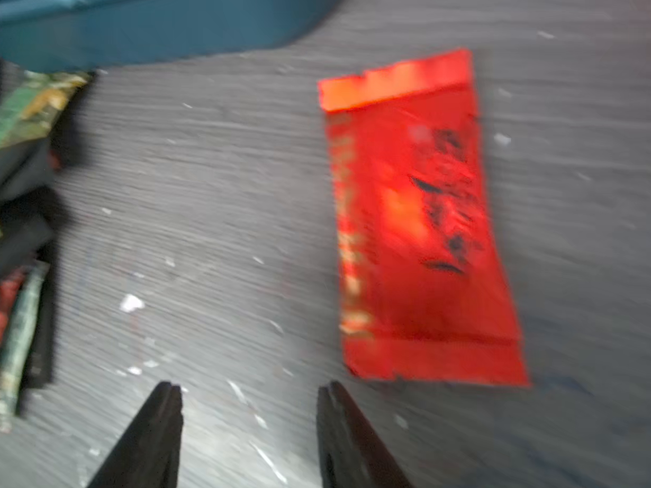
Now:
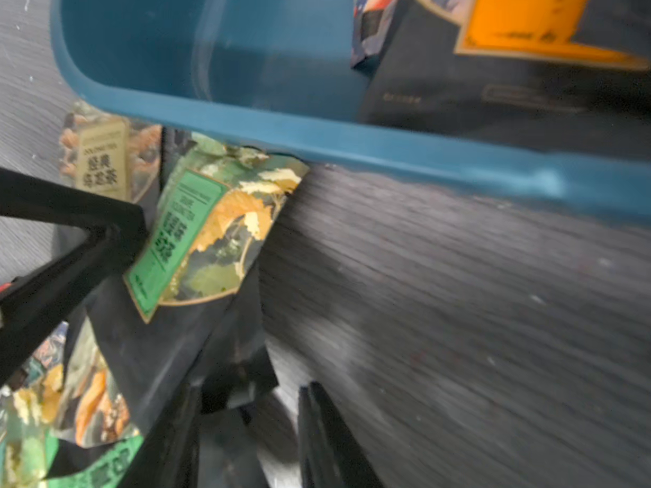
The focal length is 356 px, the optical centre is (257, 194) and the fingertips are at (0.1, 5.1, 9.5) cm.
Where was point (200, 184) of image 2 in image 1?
[26, 92]
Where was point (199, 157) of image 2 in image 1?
[30, 82]
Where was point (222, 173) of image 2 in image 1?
[42, 85]
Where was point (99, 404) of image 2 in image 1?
out of view
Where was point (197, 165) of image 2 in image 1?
[27, 84]
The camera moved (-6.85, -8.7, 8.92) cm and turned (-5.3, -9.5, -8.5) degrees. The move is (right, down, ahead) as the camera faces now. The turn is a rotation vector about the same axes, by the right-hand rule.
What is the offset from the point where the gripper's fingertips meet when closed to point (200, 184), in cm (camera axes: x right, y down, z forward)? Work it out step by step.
Same point in image 1: (26, 92)
Lens distortion: small
Corrected for the turn = (26, 92) rotated by (5.3, 9.5, 8.5) degrees = (115, 38)
Disparity in y = 38 - 184 = -146 px
Pixels from centre = 38 - 194 = -156 px
Depth = (focal length * move down - pixels from centre * move ahead) / disparity = (356 * (-8.7) - (-156) * 8.92) / (-146) = (-3097.2 - (-1391.52)) / (-146) = -1705.68 / (-146) = 11.7 cm
Right of the camera = (x - centre x) * depth / focal length = (200 - 257) * 11.7 / 356 = -1.9 cm
Down from the camera = (y - centre y) * depth / focal length = (184 - 194) * 11.7 / 356 = -0.3 cm
Offset = (right, down, depth) - fingertips = (-1.9, -0.3, 11.7) - (0.1, 5.1, 9.5) = (-2.0, -5.4, 2.2) cm
Between the fingers? no
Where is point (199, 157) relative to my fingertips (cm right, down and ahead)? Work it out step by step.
Same point in image 1: (30, 82)
Lens distortion: small, but non-square pixels can throw off triangulation
Depth by eye ≈ 13.1 cm
Right of the camera = (x - centre x) * depth / focal length = (199 - 257) * 13.1 / 356 = -2.1 cm
Down from the camera = (y - centre y) * depth / focal length = (157 - 194) * 13.1 / 356 = -1.4 cm
Offset = (right, down, depth) - fingertips = (-2.1, -1.4, 13.1) - (0.1, 5.1, 9.5) = (-2.2, -6.5, 3.6) cm
Between the fingers? no
